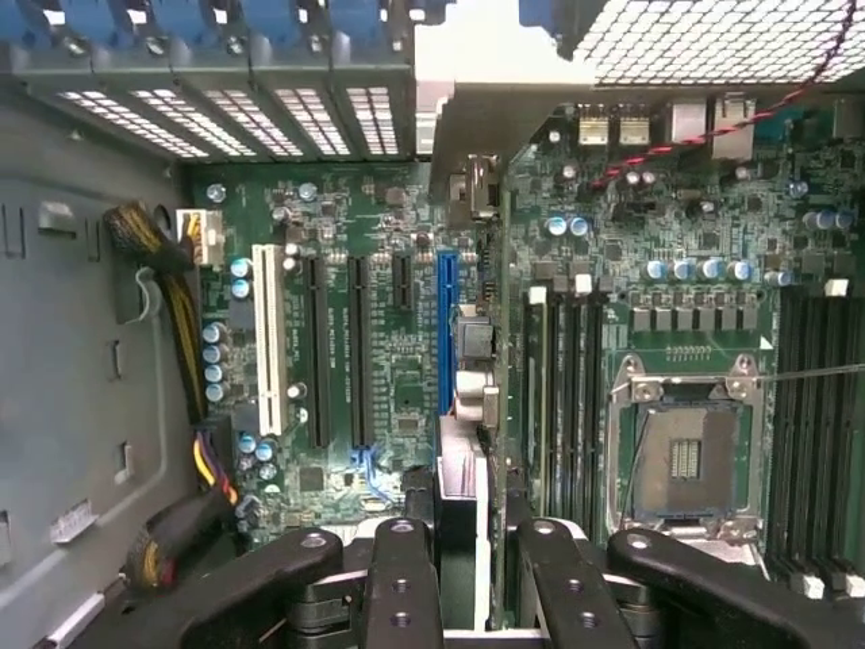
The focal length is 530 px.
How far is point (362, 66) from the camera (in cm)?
13.6
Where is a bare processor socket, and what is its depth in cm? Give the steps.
Location: (683, 460)
Edges: (609, 442), (764, 447)
Apparent size = √((764 − 609)² + (447 − 442)²) = 155 px
Physical size ≈ 7.8 cm
Depth = focal length × physical size / apparent size = 530 × 7.8 / 155 = 26.7 cm
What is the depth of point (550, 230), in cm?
23.9
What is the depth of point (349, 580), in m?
0.098
